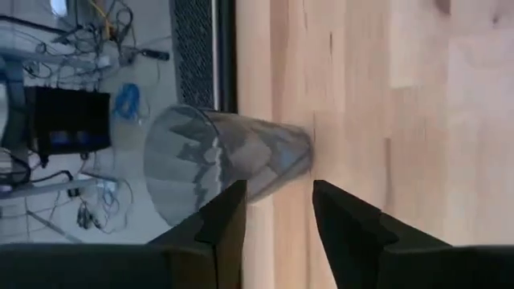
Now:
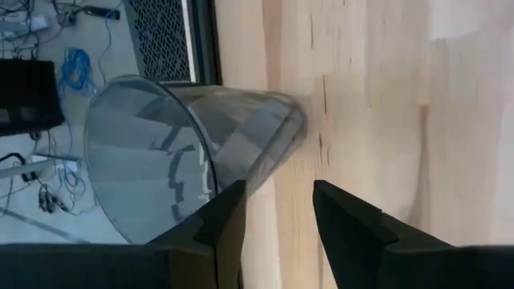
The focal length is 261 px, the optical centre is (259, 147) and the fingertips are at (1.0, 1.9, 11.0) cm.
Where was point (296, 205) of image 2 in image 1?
[291, 226]
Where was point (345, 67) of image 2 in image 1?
[330, 105]
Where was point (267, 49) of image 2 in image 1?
[273, 89]
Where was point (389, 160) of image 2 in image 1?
[363, 184]
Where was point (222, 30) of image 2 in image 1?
[240, 74]
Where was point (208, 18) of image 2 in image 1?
[231, 66]
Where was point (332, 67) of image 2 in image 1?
[321, 104]
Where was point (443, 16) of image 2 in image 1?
[398, 71]
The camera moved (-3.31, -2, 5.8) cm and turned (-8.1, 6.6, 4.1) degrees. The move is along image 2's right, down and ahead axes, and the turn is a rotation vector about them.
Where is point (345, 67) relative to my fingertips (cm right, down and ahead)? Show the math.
Same point in image 1: (330, 105)
Lens distortion: small
Without the rotation = (330, 105) rotated by (8.1, -6.6, -4.1) degrees = (296, 63)
Parallax in x = 296 - 345 = -49 px
Pixels from centre = 296 - 259 = 37 px
Depth = (focal length · move right - pixels from centre · move ahead) / parallax = (261 · (-3.31) - 37 · 5.8) / (-49) = (-863.91 - 214.6) / (-49) = -1078.51 / (-49) = 22.0 cm
Right of the camera = (x - centre x) · depth / focal length = (345 - 259) · 22.0 / 261 = 7.2 cm
Down from the camera = (y - centre y) · depth / focal length = (67 - 147) · 22.0 / 261 = -6.7 cm
From the fingertips = (right, down, depth) - fingertips = (7.2, -6.7, 22.0) - (1.0, 1.9, 11.0) = (6.2, -8.6, 11.0) cm
Between the fingers? no
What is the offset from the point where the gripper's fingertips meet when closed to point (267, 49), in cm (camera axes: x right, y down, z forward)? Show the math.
Same point in image 1: (273, 89)
Lens distortion: small
Without the rotation = (273, 89) rotated by (8.1, -6.6, -4.1) degrees = (237, 49)
Parallax in x = 237 - 267 = -30 px
Pixels from centre = 237 - 259 = -22 px
Depth = (focal length · move right - pixels from centre · move ahead) / parallax = (261 · (-3.31) - (-22) · 5.8) / (-30) = (-863.91 - (-127.6)) / (-30) = -736.31 / (-30) = 24.5 cm
Right of the camera = (x - centre x) · depth / focal length = (267 - 259) · 24.5 / 261 = 0.8 cm
Down from the camera = (y - centre y) · depth / focal length = (49 - 147) · 24.5 / 261 = -9.2 cm
From the fingertips = (right, down, depth) - fingertips = (0.8, -9.2, 24.5) - (1.0, 1.9, 11.0) = (-0.2, -11.1, 13.5) cm
Between the fingers? no
